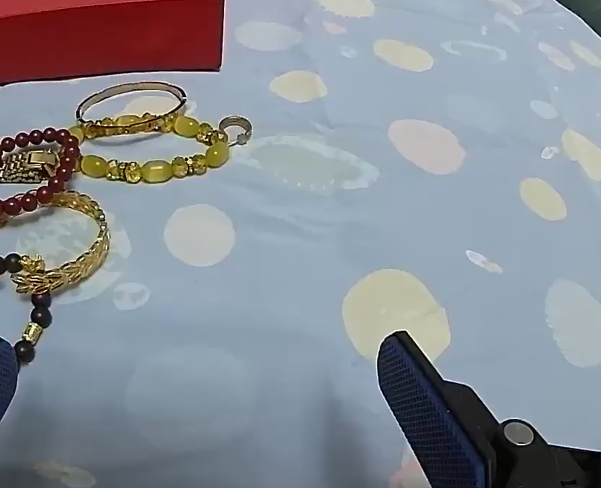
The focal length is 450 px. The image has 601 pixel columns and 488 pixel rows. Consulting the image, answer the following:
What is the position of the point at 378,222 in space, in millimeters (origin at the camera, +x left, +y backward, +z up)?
(-37, -208, 10)

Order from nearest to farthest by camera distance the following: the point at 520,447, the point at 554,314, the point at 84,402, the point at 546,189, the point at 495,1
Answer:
the point at 520,447 < the point at 84,402 < the point at 554,314 < the point at 546,189 < the point at 495,1

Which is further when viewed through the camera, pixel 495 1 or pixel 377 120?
pixel 495 1

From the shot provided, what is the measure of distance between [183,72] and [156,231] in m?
0.12

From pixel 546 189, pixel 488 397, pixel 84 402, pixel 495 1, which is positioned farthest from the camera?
pixel 495 1

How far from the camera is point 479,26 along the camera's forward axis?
0.39 m

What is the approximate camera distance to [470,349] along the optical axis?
17.6 centimetres

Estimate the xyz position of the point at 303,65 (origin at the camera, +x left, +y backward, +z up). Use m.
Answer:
(-0.005, -0.280, 0.116)

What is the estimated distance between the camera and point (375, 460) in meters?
0.14

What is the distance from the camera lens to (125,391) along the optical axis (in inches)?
5.61

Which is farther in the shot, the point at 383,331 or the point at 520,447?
the point at 383,331

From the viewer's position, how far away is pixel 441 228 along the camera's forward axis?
213 mm

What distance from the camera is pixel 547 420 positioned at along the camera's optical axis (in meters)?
0.16

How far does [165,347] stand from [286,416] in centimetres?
5.0

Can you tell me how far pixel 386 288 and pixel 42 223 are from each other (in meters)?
0.15

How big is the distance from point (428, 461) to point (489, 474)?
0.02 meters

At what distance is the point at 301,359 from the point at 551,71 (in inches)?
14.61

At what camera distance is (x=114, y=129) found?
211 mm

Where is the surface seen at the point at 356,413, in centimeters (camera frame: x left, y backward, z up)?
(-2.2, -15.4, -6.0)

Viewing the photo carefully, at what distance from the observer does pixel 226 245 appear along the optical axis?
186 mm

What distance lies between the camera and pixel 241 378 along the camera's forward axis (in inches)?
6.08

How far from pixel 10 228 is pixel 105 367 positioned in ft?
0.27

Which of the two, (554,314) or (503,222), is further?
(503,222)
